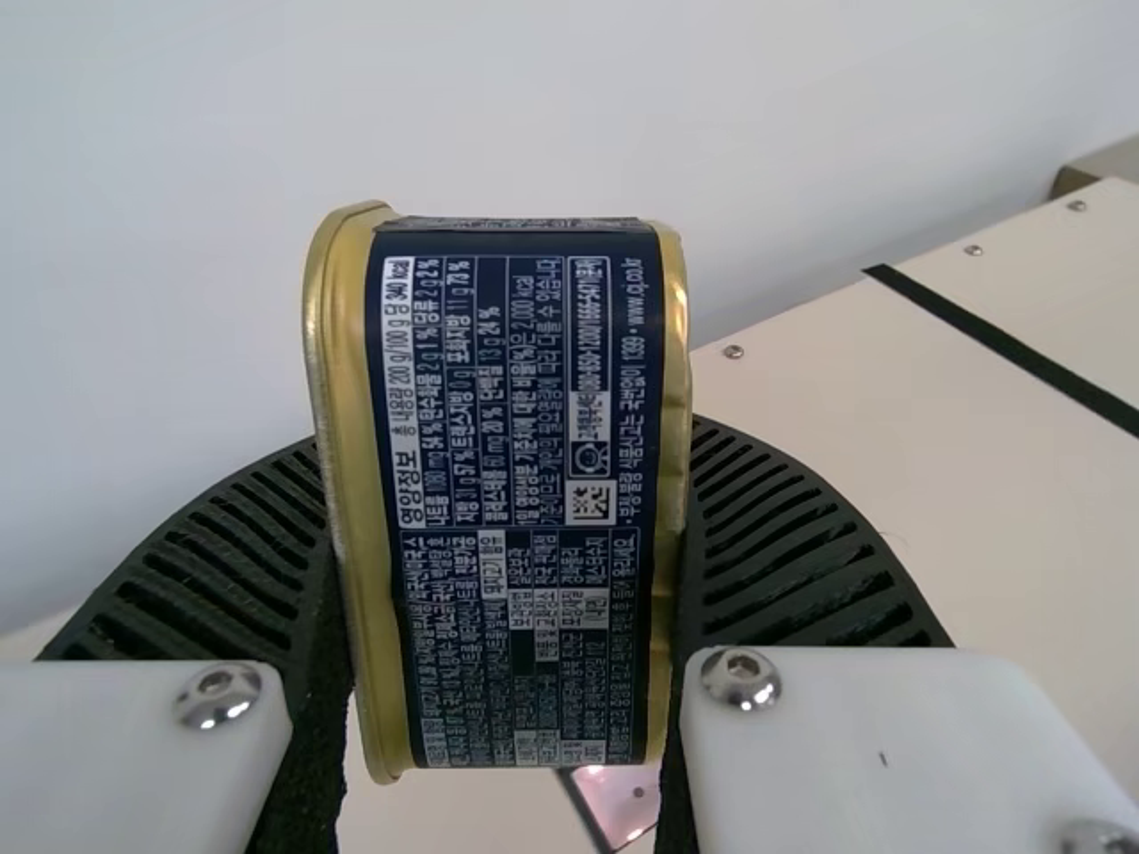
Prompt: I need the width of the can. Use cm. No need to be exact.
Response: 5 cm

